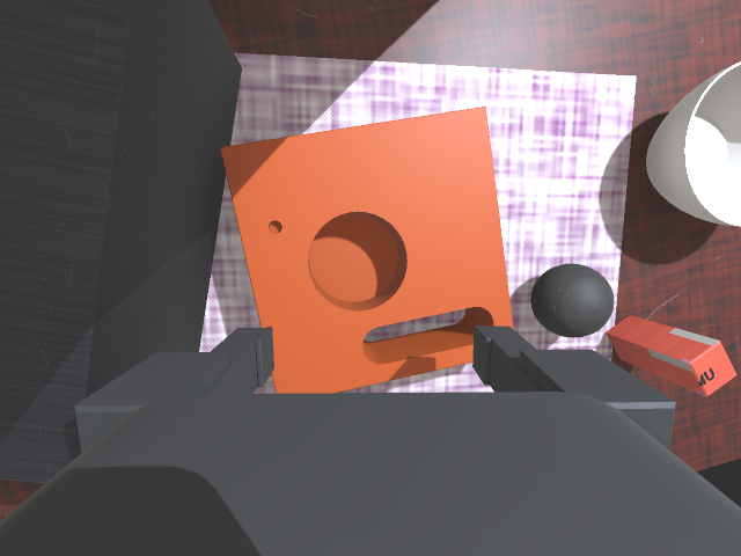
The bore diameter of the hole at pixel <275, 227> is 6 mm.
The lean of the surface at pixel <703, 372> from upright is 89 deg.
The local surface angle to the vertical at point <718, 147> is 90 deg.
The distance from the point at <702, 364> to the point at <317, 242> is 206 mm.
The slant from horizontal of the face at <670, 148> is 78 deg.
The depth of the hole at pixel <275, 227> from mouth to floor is 4 mm.
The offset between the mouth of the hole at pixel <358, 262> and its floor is 23 mm.
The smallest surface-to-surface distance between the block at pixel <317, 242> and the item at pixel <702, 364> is 82 mm.
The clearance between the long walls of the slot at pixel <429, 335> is 20 mm.
